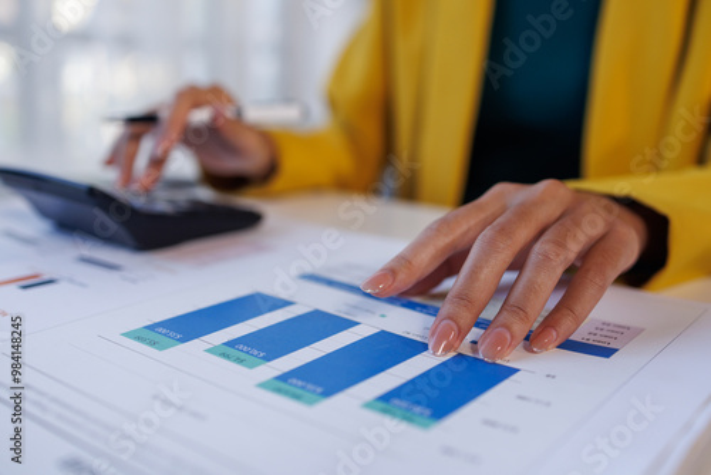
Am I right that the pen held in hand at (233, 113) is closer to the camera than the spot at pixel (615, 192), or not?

No.

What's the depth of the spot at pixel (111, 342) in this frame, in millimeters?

393

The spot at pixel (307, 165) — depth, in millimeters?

758

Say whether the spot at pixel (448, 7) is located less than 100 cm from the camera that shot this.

Yes.

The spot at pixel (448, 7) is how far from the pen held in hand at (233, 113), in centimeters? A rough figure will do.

19

